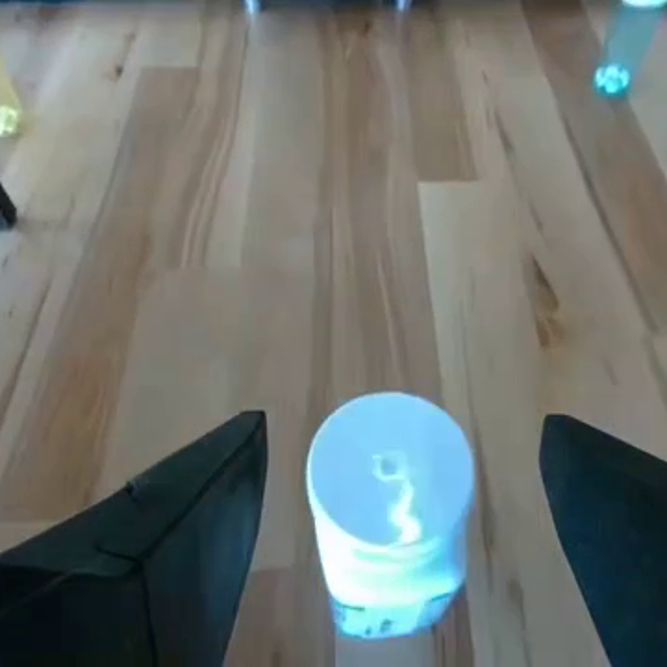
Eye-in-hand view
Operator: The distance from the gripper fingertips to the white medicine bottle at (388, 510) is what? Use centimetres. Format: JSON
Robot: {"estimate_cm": 3.0}
